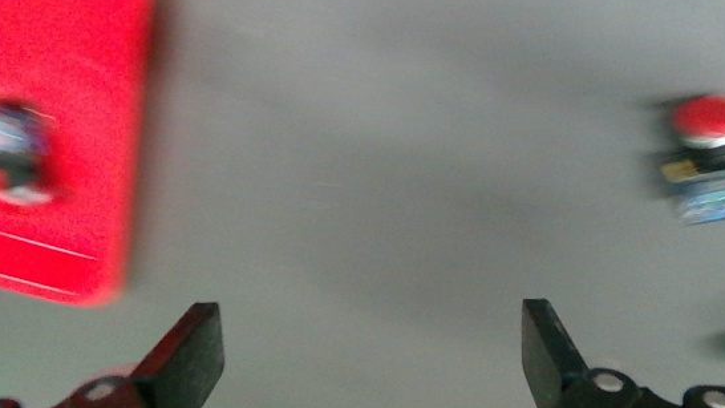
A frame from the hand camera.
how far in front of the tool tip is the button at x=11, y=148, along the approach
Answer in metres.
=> Around 0.173m forward.
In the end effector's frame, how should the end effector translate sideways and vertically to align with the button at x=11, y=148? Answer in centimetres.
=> The gripper should go 24.9cm left and 4.2cm up.
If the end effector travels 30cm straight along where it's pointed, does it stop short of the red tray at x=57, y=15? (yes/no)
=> No
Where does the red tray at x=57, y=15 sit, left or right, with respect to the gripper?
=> Confirmed: left.
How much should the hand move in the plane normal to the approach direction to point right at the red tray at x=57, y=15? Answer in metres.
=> Move 0.207m left and 0.126m up.
